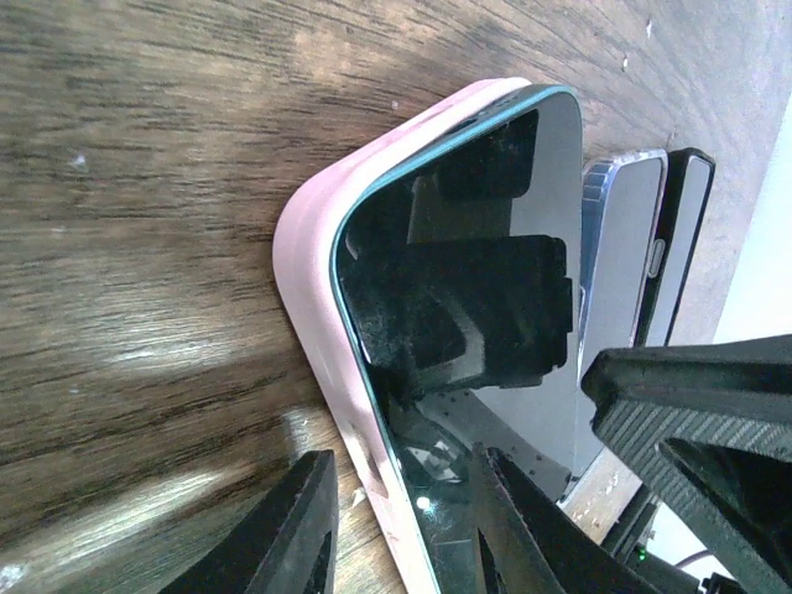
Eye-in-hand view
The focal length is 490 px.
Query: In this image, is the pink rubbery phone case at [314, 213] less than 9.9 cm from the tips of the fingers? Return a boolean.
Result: true
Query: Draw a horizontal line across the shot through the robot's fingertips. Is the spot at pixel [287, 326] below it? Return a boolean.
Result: false
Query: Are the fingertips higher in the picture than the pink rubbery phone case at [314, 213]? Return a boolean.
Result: false
